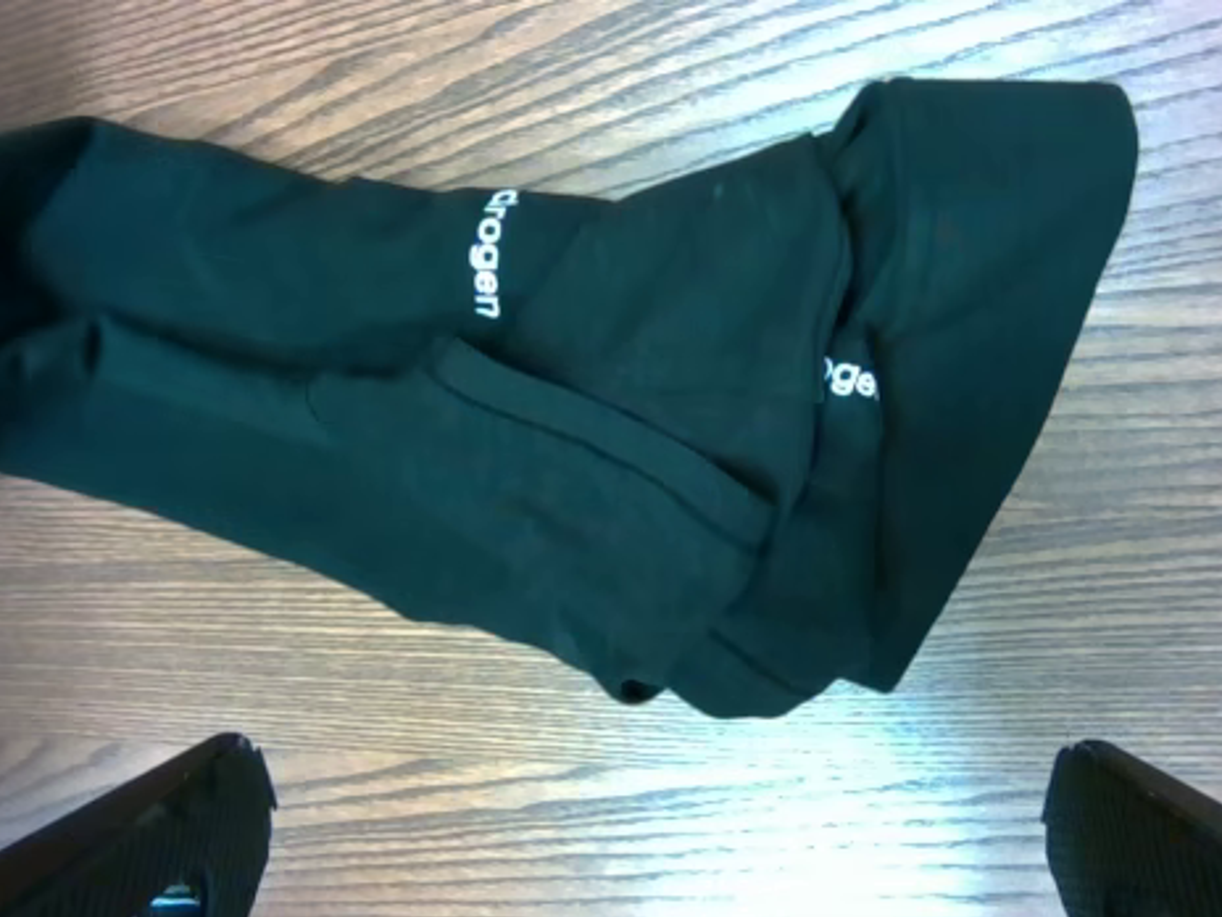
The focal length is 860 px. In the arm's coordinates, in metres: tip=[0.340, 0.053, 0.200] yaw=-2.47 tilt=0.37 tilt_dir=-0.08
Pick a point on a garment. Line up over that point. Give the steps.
Garment: at (630, 425)
Where the gripper would land: (821, 483)
Gap right in the picture: about -0.059 m
Gap up in the picture: about 0.017 m
Picture right, in the arm's axes = (cos(yaw), sin(yaw)) = (cos(-2.47), sin(-2.47)) = (-0.783, -0.622)
Picture up, in the arm's axes = (-sin(yaw), cos(yaw)) = (0.622, -0.783)
Move = gap right * picture right + gap up * picture up = -0.059 * (-0.783, -0.622) + 0.017 * (0.622, -0.783) = (0.057, 0.023) m
Target = tip + move = (0.340, 0.053) + (0.057, 0.023) = (0.397, 0.076) m
Distance to move = sqrt(0.057^2 + 0.023^2) = 0.061 m
Lined up before the move (within 0.02 m)? 0.061 >= 0.02, so no
